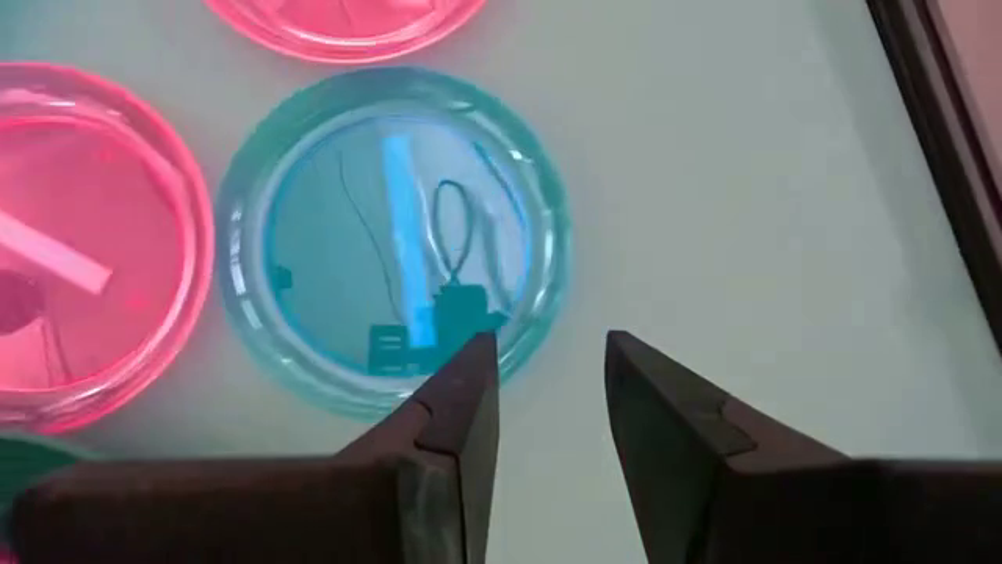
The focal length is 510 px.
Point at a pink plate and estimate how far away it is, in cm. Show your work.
Position in the image: (105, 209)
Edges: (106, 83), (106, 412)
Size in the image = 412 - 83 = 329 px
Actual size ~ 15.1 cm
Depth = focal length * actual size / size in the image = 510 * 15.1 / 329 = 23.4 cm
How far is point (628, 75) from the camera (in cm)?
25.5
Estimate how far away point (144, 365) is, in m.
0.221
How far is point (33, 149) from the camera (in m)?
0.231
